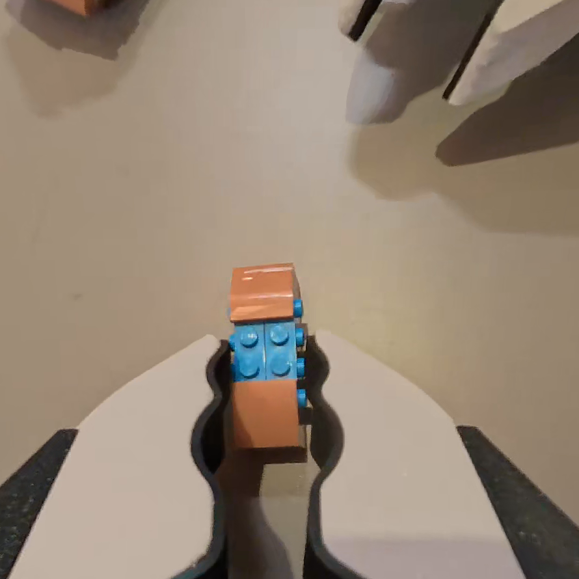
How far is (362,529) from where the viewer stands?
0.071m

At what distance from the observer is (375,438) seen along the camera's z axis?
89 millimetres

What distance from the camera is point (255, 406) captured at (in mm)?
126

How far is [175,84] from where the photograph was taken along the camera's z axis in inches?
7.28

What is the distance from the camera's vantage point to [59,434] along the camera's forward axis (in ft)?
0.289

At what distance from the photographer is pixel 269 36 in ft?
0.612

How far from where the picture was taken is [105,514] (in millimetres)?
72

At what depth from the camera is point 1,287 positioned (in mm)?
167
